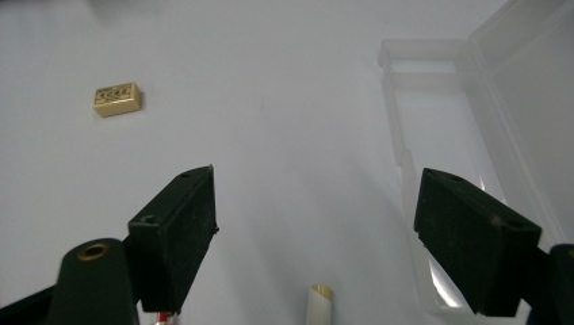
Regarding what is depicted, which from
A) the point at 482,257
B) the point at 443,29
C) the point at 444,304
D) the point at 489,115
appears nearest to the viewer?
the point at 482,257

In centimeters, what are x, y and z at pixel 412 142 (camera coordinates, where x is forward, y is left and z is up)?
(22.0, -9.4, 1.5)

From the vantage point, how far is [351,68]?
26.6cm

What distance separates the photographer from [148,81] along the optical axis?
26.3 centimetres

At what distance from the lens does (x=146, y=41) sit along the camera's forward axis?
0.969 ft

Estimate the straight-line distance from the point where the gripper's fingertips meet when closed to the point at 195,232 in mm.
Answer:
48

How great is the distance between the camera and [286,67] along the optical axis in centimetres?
26.8

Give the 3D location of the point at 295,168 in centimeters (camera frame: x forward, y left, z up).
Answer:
(21.1, -0.7, -0.4)

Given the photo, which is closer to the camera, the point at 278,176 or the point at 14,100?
the point at 278,176

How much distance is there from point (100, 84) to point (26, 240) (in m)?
0.142

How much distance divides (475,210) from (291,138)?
0.528ft

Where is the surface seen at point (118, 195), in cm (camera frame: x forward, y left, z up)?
(20.3, 11.7, -2.3)

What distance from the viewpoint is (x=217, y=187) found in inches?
8.07

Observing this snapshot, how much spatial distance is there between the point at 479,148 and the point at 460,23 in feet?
0.516

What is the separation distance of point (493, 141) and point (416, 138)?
0.188 ft

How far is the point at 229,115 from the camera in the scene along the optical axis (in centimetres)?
23.9

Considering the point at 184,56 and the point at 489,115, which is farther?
the point at 184,56

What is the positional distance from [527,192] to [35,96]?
1.298 feet

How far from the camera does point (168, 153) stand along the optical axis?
221mm

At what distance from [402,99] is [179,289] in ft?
0.745

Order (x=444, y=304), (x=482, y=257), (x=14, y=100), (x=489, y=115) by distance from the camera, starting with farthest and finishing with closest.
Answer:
(x=14, y=100)
(x=489, y=115)
(x=444, y=304)
(x=482, y=257)

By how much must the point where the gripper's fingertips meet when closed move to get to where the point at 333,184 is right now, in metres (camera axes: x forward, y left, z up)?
(0.091, -0.024, -0.009)

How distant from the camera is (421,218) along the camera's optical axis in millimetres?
96

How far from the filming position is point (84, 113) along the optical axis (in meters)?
0.246

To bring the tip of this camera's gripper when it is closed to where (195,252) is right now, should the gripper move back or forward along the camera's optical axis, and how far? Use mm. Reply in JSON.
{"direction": "back", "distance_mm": 32}

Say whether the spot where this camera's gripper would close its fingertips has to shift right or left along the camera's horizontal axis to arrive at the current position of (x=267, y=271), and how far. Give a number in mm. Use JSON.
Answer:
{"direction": "left", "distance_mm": 20}

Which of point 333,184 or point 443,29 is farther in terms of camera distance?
point 443,29
